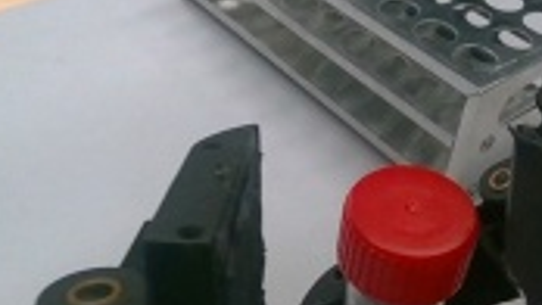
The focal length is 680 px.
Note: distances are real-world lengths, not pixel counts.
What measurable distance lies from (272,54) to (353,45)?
0.212ft

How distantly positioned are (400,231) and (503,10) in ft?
0.781

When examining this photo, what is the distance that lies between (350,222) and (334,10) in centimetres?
25.6

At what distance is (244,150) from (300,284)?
0.194m

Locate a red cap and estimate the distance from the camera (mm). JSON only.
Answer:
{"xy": [409, 234], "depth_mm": 99}

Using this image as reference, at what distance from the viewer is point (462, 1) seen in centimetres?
31.1

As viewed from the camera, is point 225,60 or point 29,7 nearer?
point 225,60

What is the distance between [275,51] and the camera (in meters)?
0.383

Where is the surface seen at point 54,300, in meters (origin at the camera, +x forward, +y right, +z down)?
(0.071, -0.022, 0.015)

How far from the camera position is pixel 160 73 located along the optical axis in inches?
15.40

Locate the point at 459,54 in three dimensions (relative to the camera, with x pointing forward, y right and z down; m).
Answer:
(0.283, 0.080, -0.042)

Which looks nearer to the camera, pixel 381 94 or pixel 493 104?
pixel 493 104

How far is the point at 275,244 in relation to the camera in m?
0.299

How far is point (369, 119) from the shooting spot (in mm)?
335

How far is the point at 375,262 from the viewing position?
0.326 ft

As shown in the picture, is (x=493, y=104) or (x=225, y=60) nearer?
(x=493, y=104)

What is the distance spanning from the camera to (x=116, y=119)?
1.183 feet

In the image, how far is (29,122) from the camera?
359mm
